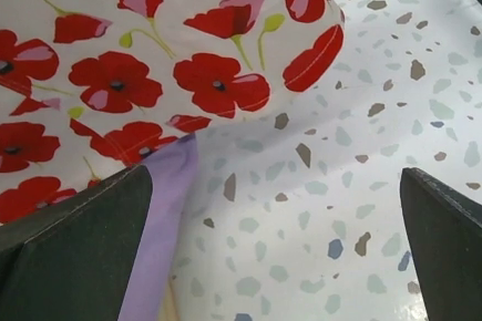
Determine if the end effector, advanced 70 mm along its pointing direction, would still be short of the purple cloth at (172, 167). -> yes
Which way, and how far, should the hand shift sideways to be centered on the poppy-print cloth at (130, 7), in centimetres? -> 8.9 cm to the left
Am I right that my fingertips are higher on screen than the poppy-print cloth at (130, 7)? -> no
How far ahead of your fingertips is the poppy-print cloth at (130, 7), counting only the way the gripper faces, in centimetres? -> ~12.9 cm
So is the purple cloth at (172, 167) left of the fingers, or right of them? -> left
